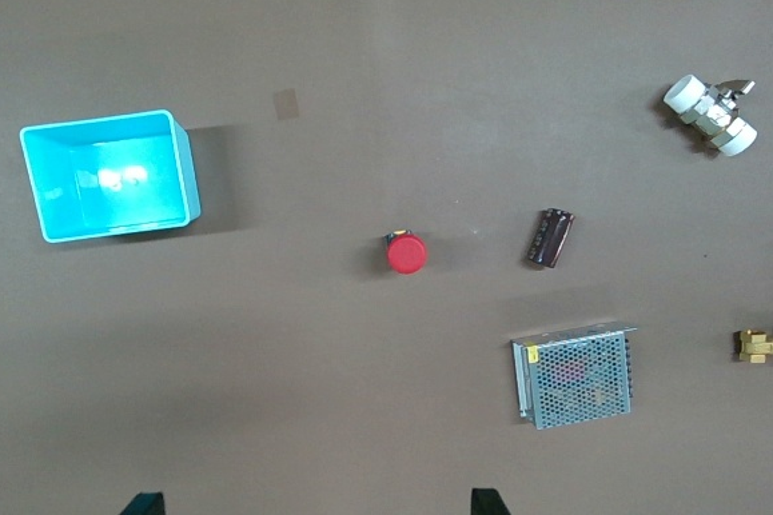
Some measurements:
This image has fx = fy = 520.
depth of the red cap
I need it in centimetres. 50.4
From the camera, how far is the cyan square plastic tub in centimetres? 55.3
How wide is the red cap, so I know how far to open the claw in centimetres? 3.8
